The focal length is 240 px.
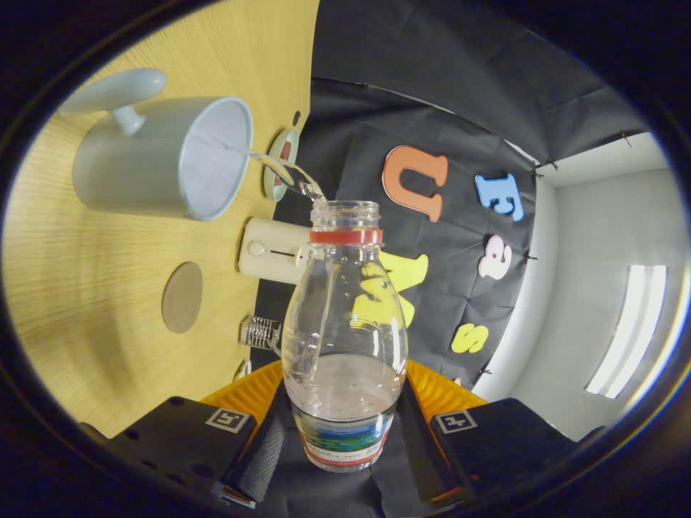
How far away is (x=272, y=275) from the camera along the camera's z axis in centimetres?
42.5

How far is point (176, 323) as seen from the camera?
0.702 ft

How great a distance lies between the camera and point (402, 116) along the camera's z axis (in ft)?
2.716

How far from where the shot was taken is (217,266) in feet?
1.075

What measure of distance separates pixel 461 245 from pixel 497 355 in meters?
0.982

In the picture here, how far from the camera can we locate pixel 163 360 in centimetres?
18.1

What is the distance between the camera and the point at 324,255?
0.096 m

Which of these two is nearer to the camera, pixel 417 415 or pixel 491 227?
pixel 417 415

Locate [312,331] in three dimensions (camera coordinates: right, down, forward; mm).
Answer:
(-13, 33, 90)

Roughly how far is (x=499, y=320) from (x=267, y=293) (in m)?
1.304

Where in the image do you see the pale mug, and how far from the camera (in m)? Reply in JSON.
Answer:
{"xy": [161, 158], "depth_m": 0.062}

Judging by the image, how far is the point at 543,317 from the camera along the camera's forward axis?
1.336 metres

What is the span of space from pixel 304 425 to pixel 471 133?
1.354m

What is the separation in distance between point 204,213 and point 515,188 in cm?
149.6

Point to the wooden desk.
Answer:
(86, 288)

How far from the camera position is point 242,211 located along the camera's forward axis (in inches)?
15.54

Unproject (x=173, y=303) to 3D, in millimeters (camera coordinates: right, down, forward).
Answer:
(-190, 54, 207)

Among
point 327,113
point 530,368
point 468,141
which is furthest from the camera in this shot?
point 530,368

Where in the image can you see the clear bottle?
[345, 338]

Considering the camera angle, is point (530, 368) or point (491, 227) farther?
point (530, 368)
